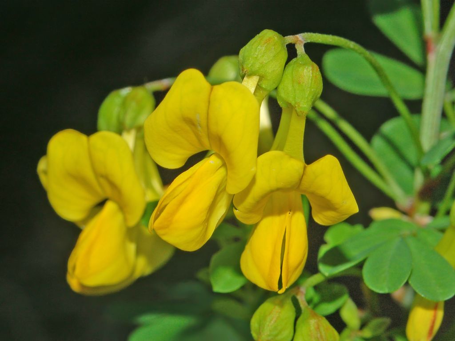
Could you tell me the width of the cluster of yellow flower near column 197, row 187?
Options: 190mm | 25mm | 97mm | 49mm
25mm
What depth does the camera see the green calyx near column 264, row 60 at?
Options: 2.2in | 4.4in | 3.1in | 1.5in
3.1in
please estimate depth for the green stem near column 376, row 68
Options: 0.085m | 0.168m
0.085m
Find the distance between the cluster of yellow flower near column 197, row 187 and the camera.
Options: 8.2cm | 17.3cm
8.2cm
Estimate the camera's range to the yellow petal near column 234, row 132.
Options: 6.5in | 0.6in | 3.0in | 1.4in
3.0in
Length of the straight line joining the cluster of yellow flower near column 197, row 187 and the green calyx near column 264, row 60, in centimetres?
1.3cm
